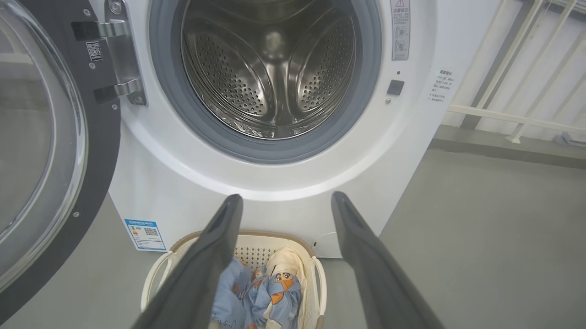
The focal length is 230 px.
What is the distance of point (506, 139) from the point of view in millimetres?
1326

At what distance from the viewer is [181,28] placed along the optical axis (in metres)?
0.294

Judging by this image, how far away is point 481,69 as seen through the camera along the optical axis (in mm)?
1119

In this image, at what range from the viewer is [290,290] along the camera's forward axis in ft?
1.360

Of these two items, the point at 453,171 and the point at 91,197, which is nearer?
the point at 91,197

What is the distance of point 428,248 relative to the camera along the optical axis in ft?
2.185

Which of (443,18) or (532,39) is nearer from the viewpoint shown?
(443,18)

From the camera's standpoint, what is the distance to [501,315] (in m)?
0.517

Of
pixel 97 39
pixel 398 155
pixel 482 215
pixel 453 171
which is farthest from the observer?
pixel 453 171

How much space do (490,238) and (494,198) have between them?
28.2 centimetres

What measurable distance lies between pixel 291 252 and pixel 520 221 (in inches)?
36.72

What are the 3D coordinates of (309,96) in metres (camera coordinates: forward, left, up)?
(0.669, -0.047, 0.191)

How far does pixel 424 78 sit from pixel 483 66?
114.9 cm

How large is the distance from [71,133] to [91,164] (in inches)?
1.84

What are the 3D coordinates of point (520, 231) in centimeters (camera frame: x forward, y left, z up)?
(77.2, -81.3, -25.5)

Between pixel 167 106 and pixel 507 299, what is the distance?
0.895m

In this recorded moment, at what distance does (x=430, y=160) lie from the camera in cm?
111.7

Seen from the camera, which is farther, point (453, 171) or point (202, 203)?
point (453, 171)

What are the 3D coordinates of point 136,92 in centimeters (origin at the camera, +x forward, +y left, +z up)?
(32.5, 23.2, 10.0)

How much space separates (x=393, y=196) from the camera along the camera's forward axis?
458 mm

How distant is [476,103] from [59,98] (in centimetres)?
165.2

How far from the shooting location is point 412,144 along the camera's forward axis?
1.285 ft

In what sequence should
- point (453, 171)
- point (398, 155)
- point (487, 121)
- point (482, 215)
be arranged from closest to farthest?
point (398, 155) < point (482, 215) < point (453, 171) < point (487, 121)
